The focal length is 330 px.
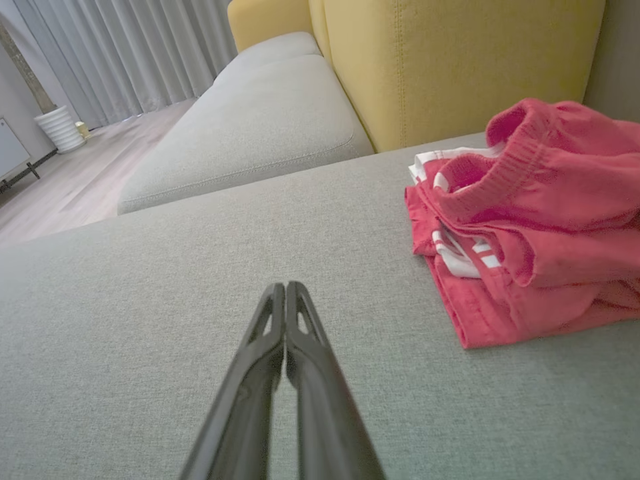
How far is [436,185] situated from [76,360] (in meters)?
0.319

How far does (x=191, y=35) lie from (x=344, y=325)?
3.895m

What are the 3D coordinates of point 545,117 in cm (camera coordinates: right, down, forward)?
(12.1, -6.6, 19.3)

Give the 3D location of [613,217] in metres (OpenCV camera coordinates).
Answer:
(0.145, -0.011, 0.175)

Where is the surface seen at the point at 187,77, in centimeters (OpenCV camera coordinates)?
(-140.9, -173.8, 347.4)

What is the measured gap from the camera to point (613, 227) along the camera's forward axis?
187 millimetres

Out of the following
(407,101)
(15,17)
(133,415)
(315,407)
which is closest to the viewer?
(315,407)

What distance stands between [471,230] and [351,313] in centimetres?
9.5

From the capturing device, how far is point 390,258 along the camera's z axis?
0.903 feet

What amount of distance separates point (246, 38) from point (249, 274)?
2827 mm

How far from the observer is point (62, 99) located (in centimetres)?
329.8

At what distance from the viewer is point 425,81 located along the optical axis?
0.525 meters

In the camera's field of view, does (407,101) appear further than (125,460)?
Yes

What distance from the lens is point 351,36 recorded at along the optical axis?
0.773 m

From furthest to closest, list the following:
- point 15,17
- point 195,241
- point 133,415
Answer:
point 15,17, point 195,241, point 133,415

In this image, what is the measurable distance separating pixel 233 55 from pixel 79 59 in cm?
162.3

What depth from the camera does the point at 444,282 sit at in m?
0.229

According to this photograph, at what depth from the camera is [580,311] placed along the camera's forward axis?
0.179 metres

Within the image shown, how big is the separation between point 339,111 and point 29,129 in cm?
341.6

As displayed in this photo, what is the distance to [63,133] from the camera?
9.513 ft

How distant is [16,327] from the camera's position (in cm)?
30.1

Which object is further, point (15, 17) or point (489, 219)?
point (15, 17)

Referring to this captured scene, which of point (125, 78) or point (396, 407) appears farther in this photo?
point (125, 78)
